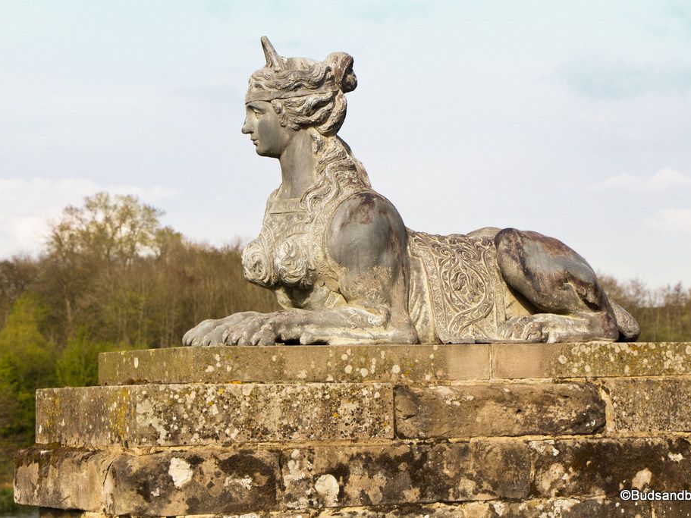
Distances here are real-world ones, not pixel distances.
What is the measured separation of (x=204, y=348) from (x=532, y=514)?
197 cm

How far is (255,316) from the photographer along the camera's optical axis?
21.1ft

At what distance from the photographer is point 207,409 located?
5.64 metres

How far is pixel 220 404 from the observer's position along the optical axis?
567 cm

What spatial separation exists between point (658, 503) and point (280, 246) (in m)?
2.61

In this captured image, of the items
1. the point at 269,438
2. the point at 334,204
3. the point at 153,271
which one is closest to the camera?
the point at 269,438

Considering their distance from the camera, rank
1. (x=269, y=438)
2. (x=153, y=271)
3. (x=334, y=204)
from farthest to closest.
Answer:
(x=153, y=271), (x=334, y=204), (x=269, y=438)

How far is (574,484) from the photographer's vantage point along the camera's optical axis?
20.3ft

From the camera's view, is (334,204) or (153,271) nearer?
(334,204)

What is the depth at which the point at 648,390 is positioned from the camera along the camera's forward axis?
6422mm

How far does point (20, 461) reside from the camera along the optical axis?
21.8 ft

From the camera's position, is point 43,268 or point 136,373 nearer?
point 136,373

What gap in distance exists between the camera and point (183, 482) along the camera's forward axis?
18.2 feet

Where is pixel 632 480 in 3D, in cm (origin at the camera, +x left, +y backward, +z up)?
(-158, -629, -122)

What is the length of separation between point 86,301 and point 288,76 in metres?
38.2

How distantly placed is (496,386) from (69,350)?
1370 inches

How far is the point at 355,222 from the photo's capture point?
261 inches

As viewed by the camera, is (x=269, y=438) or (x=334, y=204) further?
(x=334, y=204)

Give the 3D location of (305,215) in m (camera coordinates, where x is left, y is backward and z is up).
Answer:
(0.24, -6.86, 0.26)

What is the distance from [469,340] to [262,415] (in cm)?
166

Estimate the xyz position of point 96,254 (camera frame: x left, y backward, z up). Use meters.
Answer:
(10.01, -46.21, 0.18)

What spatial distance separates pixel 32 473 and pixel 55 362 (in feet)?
115

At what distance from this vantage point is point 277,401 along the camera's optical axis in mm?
5775
